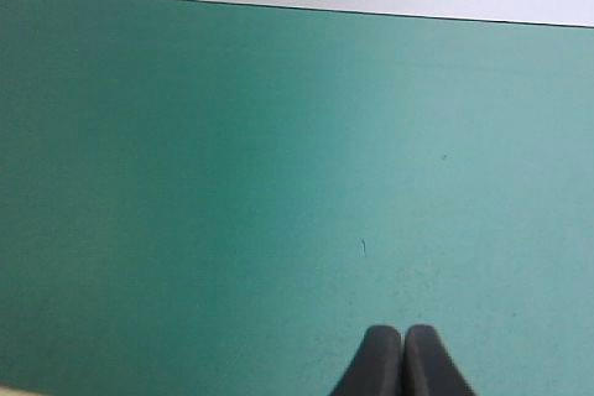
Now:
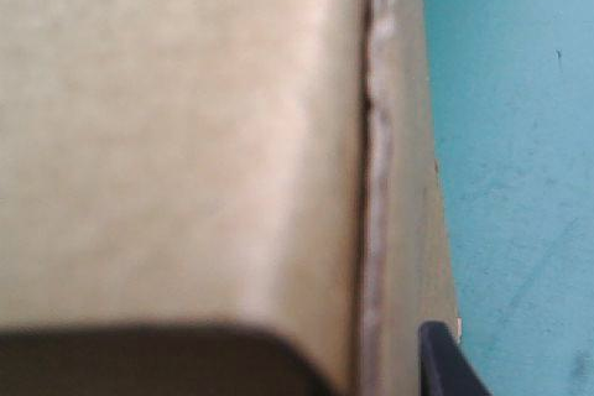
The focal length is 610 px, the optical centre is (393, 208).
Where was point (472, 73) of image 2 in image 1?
[303, 265]
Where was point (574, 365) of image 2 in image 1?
out of view
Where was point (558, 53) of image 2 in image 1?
[362, 244]
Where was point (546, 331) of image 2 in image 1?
out of view
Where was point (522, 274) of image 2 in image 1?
out of view
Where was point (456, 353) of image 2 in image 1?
on the gripper
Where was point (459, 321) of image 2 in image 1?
out of view
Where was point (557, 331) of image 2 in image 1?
out of view
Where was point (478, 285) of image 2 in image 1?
out of view
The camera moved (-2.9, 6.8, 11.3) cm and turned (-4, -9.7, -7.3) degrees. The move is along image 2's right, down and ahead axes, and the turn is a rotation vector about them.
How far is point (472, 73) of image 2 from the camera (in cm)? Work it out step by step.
Same point in image 1: (303, 265)
Lens distortion: small
With the camera's turn undone = (303, 265) rotated by (4, 9.7, 7.3) degrees = (403, 217)
Parallax in y = 217 - 73 = 144 px
Pixels from centre = 217 - 208 = 9 px
Depth = (focal length × move down - pixels from centre × move ahead) / parallax = (610 × 6.8 - 9 × 11.3) / 144 = (4148 - 101.7) / 144 = 4046.3 / 144 = 28.1 cm
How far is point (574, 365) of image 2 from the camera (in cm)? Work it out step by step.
Same point in image 1: out of view, so can't triangulate
Estimated depth ≈ 21.6 cm
